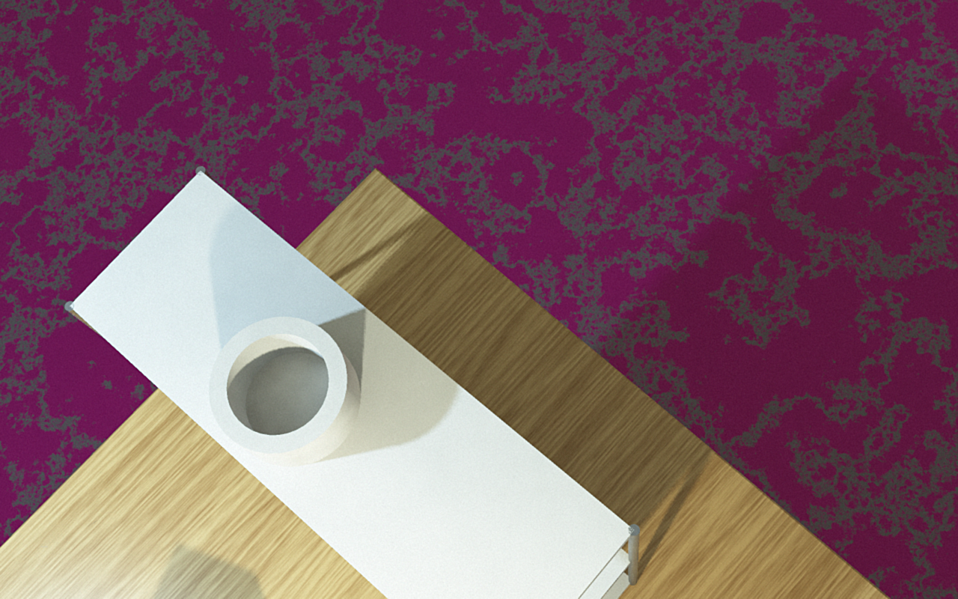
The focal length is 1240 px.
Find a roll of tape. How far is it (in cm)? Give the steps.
Location: (250, 361)
Edges: (231, 338), (338, 445)
Size in pixels = √((338 - 231)² + (445 - 338)²) = 151 px
Actual size ≈ 11.1 cm
Distance from the camera = focal length × actual size / size in pixels = 1240 × 11.1 / 151 = 91.2 cm
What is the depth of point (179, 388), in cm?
95.6
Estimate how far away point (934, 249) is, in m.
2.233
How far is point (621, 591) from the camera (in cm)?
117.7
